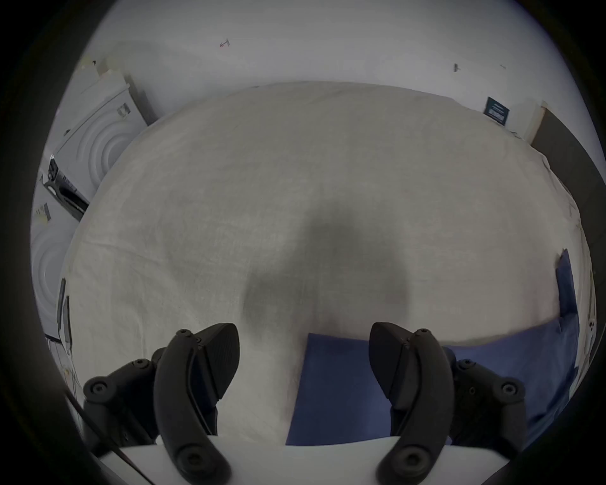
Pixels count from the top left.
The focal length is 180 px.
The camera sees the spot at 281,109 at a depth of 33 centimeters.
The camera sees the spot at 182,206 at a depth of 21 centimeters.
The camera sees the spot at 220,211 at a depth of 20 centimeters.
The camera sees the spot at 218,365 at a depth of 7 centimeters.
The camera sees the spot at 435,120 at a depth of 28 centimeters.
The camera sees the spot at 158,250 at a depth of 18 centimeters.
